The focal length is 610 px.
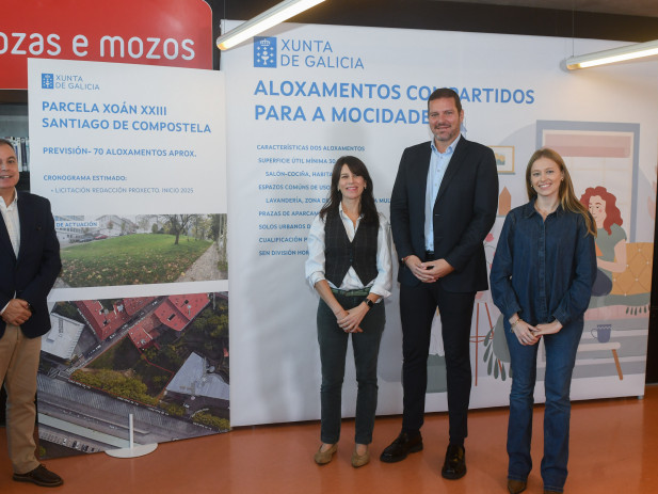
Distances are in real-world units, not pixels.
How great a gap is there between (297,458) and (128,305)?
4.51 feet

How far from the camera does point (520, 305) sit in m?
3.15

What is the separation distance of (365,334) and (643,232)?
9.02ft

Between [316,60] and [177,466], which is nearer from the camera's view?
[177,466]

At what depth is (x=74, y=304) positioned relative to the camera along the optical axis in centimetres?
353

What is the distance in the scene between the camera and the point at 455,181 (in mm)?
3397

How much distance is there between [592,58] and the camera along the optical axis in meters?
4.38

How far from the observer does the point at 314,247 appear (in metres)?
3.41

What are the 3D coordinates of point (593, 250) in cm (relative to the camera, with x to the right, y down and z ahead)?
(130, 2, 305)

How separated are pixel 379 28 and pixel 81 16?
2.02 m

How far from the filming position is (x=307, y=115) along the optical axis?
13.5ft

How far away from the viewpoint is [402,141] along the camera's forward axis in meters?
4.29

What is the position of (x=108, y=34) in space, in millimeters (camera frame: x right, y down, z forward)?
(-1488, -1430, 4018)

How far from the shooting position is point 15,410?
10.4ft

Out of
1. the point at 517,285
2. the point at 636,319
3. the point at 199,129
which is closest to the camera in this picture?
the point at 517,285

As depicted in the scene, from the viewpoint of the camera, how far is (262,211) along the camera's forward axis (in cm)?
407

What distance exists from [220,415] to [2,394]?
162cm

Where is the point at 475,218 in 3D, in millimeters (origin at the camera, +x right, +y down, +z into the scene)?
(807, -160, 3396)

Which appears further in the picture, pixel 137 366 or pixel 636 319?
pixel 636 319

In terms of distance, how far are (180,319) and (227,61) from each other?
1713mm

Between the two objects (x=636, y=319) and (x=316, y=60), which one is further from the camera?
(x=636, y=319)

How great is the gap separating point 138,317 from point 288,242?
1.10 m

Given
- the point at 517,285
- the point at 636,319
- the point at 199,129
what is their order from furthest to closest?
the point at 636,319 > the point at 199,129 > the point at 517,285
